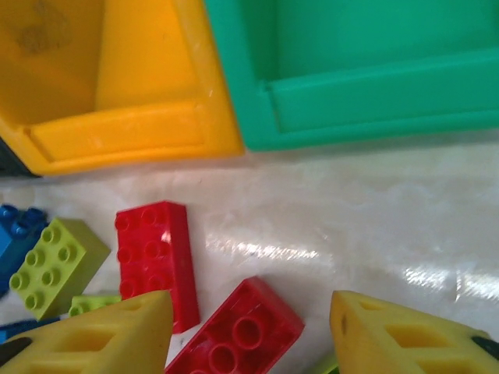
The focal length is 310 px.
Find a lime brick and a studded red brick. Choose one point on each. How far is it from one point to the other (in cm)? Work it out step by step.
Lime brick: at (54, 265), depth ≈ 16.8 cm
Studded red brick: at (156, 257), depth ≈ 14.9 cm
Offset in the image plane ≈ 6.3 cm
Depth offset = 16.8 - 14.9 = 1.9 cm
Total distance = √(offset in the image plane² + depth offset²) = √(6.3² + 1.9²) = 6.6 cm
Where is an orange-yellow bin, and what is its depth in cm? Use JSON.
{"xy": [125, 132], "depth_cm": 14.1}
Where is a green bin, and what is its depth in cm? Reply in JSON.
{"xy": [374, 109], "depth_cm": 11.3}
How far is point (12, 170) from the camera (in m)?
0.168
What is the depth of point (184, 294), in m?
0.150
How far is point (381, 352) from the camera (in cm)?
6.0
